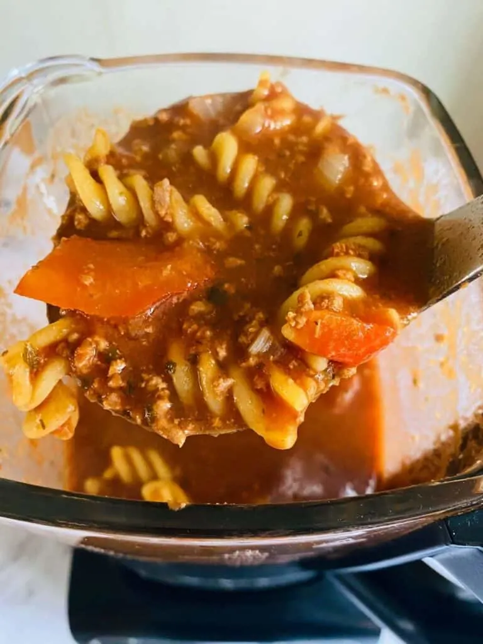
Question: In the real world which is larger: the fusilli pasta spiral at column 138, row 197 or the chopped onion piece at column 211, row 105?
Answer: The fusilli pasta spiral.

